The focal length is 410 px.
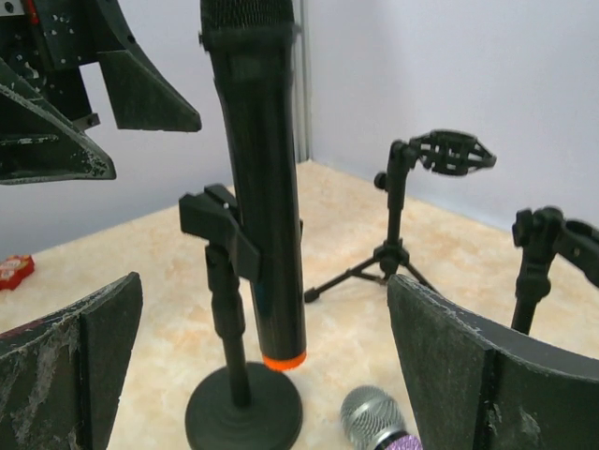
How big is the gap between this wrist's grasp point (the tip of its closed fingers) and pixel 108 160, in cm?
12.2

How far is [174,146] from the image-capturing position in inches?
31.58

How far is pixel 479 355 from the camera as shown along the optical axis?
0.086 metres

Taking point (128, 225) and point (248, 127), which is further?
point (128, 225)

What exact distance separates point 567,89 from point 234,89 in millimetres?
540

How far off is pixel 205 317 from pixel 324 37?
63.5 cm

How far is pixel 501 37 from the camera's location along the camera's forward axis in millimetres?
594

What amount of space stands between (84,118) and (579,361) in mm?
319

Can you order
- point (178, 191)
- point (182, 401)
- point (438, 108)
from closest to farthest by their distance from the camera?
1. point (182, 401)
2. point (438, 108)
3. point (178, 191)

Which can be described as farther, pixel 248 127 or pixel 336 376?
pixel 336 376

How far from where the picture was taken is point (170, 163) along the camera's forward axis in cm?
80.8

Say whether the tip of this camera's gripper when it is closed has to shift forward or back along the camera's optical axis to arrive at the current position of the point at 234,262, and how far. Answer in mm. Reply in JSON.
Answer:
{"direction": "forward", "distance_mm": 108}

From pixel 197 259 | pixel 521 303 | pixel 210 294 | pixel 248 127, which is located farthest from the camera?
pixel 197 259

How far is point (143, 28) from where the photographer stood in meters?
0.690

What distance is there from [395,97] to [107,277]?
0.590m

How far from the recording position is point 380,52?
757mm

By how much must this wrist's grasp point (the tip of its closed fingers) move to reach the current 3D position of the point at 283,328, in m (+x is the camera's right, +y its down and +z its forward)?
(0.002, 0.046, 0.114)

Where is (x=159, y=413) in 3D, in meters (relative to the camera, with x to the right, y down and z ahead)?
(-0.136, 0.183, 0.382)

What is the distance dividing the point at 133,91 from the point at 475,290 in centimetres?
46.0

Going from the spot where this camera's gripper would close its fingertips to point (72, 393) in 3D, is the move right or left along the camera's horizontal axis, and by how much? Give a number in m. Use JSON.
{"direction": "left", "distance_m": 0.042}

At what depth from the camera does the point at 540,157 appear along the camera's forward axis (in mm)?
609

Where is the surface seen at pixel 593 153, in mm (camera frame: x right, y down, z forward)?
(390, -95, 557)

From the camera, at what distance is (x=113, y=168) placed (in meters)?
0.213

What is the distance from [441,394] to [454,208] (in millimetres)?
683

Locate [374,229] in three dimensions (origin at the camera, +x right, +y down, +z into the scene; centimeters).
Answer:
(12.3, 0.7, 67.9)

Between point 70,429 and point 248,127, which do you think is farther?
point 248,127

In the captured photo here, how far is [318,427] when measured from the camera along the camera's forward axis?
0.367 metres
